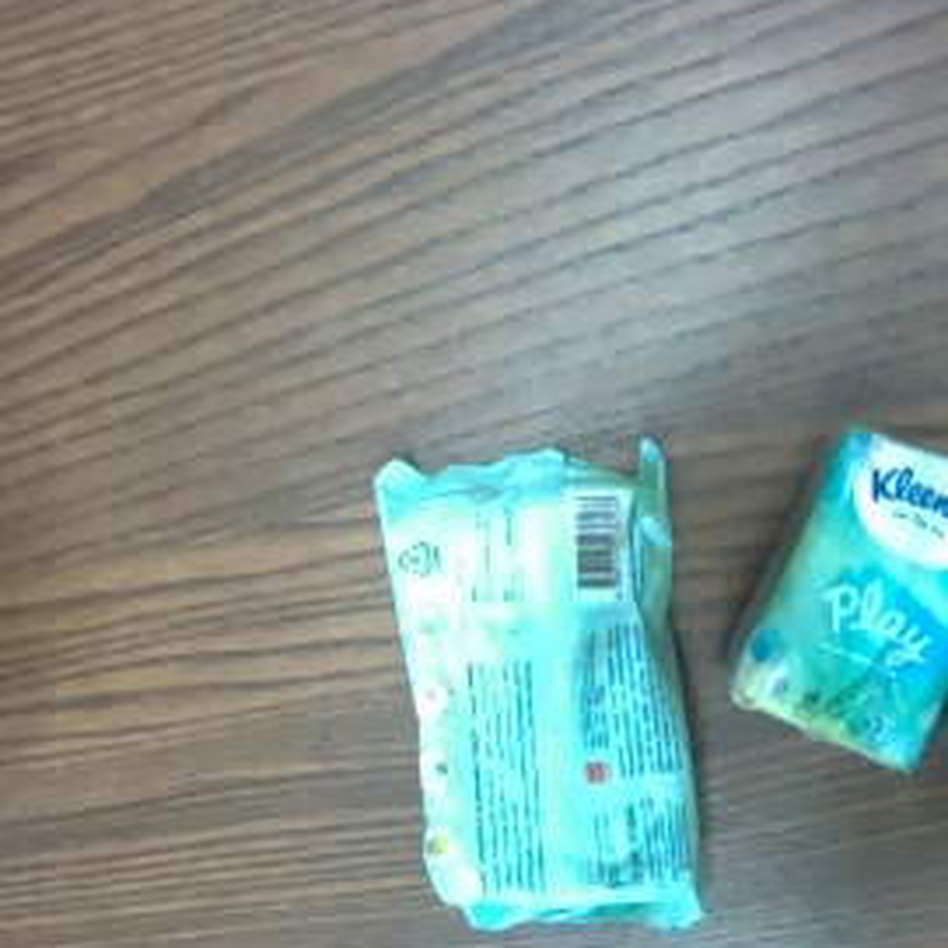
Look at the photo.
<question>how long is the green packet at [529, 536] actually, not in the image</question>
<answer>About 12.3 cm.</answer>
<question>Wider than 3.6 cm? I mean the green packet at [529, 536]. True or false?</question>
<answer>True.</answer>
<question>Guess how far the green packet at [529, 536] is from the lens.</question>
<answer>About 29.2 cm.</answer>
